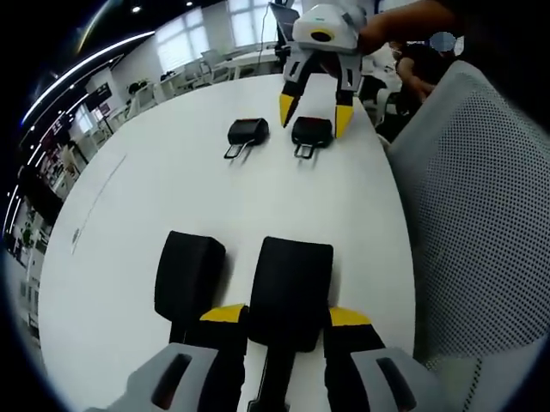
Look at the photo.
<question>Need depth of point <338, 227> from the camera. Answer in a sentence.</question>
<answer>The estimated depth of point <338, 227> from the camera is 160 millimeters.</answer>
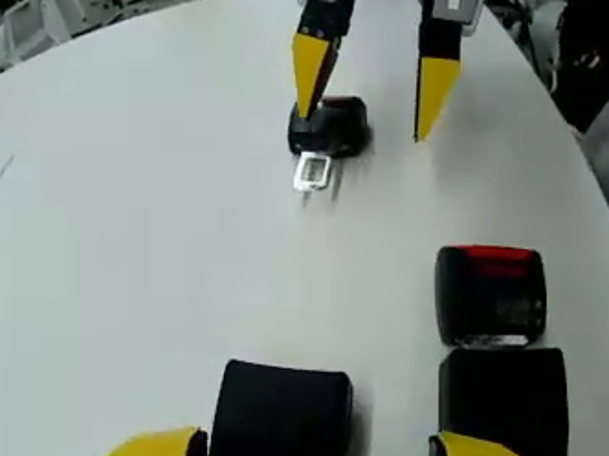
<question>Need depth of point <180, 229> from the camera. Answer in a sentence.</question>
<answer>The estimated depth of point <180, 229> from the camera is 236 millimeters.</answer>
